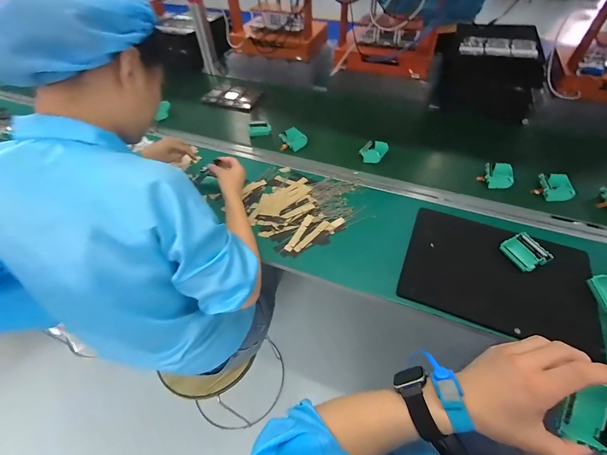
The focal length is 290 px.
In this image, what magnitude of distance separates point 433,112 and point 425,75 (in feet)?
0.433

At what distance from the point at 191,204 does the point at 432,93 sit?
0.917 m

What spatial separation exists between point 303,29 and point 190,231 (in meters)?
0.968

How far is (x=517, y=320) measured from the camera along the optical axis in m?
0.512

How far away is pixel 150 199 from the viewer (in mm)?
404

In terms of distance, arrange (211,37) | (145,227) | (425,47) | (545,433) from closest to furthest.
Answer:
(545,433), (145,227), (425,47), (211,37)

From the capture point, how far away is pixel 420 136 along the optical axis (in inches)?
42.58

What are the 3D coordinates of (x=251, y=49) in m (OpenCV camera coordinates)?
(-0.198, -0.690, 1.116)

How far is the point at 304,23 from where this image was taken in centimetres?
102.8

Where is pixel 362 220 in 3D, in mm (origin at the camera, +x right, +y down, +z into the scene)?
(146, -17, 696)

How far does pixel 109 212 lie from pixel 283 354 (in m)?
1.029

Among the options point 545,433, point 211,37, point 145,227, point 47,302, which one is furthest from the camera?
point 211,37

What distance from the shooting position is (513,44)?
2.861 feet

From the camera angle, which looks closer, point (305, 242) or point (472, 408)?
point (472, 408)

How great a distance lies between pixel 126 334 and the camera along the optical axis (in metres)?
0.523

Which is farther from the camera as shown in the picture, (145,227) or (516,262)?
(516,262)

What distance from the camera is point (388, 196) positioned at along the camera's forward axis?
733 mm

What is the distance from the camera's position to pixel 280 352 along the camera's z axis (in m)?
1.228

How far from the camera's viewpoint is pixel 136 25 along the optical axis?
0.425 metres

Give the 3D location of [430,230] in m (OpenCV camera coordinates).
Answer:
(0.290, 0.007, 0.646)

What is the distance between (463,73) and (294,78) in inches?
23.96

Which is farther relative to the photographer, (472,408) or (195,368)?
(195,368)

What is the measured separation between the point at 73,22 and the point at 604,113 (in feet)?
4.373
